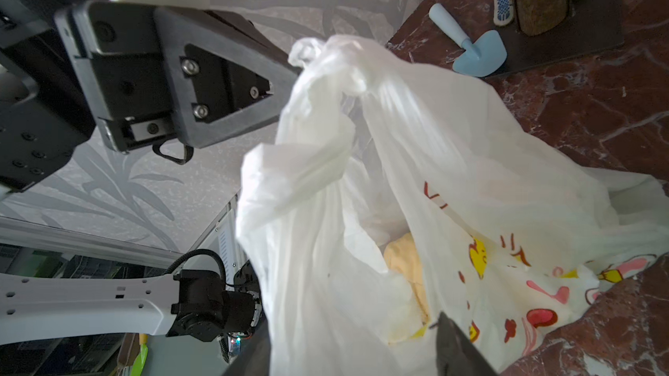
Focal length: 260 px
how far do the fingers have to go forward to get to the blue trowel
I need it in cm. Answer: 37.2 centimetres.
In the picture from the camera on the wrist, what's the up/down difference between the blue trowel and the gripper's direction line? I need it in cm. Answer: Up by 6.3 centimetres.
Is the blue trowel located on the left relative to the gripper in this image? Answer: No.
